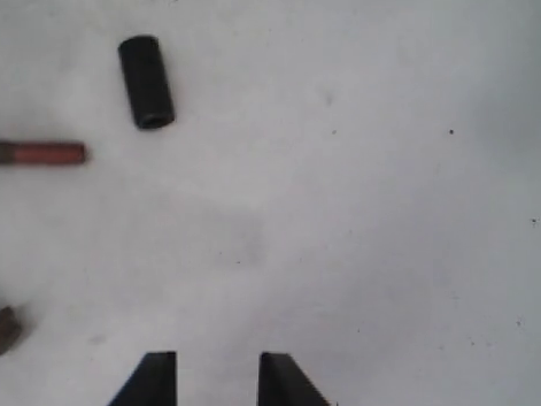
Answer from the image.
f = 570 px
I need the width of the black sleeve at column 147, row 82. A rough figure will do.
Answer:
2 cm
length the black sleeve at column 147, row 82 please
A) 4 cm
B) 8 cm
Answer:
A
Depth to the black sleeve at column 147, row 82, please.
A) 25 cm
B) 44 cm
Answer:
A
